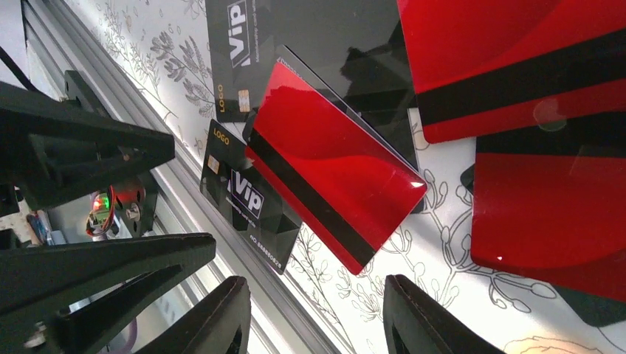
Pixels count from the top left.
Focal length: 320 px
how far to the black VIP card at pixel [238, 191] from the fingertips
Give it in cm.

That's about 10.3cm.

